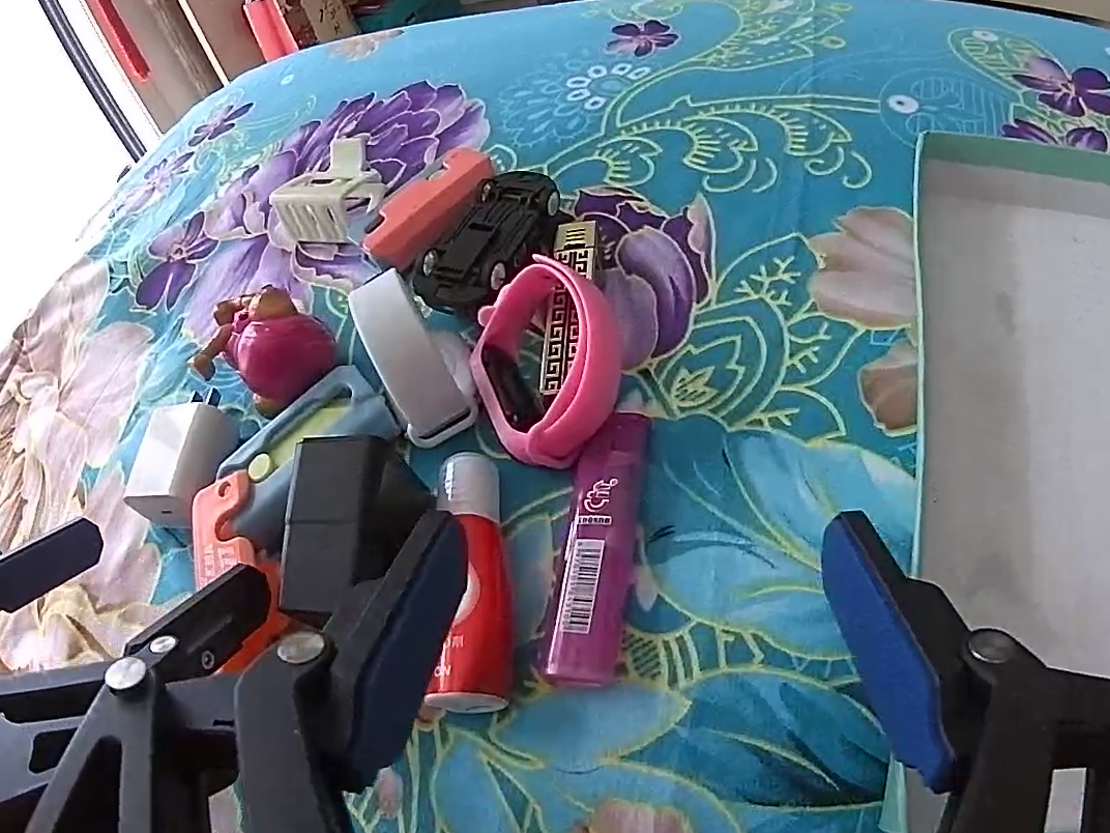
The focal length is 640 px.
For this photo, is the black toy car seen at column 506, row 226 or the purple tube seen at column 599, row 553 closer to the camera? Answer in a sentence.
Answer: Between the black toy car seen at column 506, row 226 and the purple tube seen at column 599, row 553, the one closer to the camera is the purple tube.
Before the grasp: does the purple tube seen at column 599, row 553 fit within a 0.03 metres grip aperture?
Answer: yep
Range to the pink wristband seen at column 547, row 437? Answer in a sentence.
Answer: From the lens, the pink wristband seen at column 547, row 437 is about 17.8 centimetres away.
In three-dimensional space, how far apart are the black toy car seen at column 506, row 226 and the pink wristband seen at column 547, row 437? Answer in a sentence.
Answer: distance from the black toy car seen at column 506, row 226 to the pink wristband seen at column 547, row 437 is roughly 9.7 centimetres
